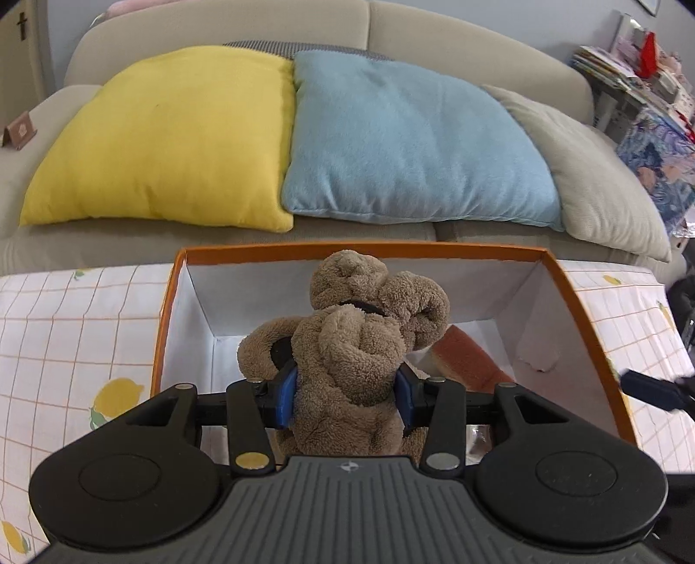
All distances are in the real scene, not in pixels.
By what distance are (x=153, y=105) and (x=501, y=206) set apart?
0.486 meters

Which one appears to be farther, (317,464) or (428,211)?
(428,211)

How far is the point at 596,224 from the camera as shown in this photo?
15.64 inches

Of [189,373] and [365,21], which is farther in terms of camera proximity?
[365,21]

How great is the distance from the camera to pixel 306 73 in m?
0.428

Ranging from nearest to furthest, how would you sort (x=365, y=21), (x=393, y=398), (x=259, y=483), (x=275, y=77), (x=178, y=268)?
(x=259, y=483) < (x=393, y=398) < (x=178, y=268) < (x=275, y=77) < (x=365, y=21)

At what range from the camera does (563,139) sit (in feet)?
1.502

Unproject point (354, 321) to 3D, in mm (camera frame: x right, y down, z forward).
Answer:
(2, 13, 141)

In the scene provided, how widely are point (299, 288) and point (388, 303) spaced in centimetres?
9.5

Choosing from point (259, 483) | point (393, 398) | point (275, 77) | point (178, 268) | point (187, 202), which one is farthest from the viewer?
point (275, 77)

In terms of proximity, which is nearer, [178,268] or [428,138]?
[178,268]

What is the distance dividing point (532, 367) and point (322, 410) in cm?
23.6

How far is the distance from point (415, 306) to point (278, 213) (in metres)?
0.225

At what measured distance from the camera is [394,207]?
14.25 inches

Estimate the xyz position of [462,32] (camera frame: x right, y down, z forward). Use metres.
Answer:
(0.361, -0.818, 0.736)

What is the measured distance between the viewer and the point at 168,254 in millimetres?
336

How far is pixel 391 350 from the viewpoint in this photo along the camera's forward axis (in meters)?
0.133

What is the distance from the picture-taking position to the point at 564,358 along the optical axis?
225 mm

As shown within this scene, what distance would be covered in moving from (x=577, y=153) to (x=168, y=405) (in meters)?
0.648

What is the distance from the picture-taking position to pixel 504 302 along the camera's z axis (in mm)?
300

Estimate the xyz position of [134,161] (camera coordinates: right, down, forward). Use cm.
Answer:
(-24.5, -14.7, 28.9)

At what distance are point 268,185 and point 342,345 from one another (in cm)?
25.5

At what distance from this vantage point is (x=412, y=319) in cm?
17.0
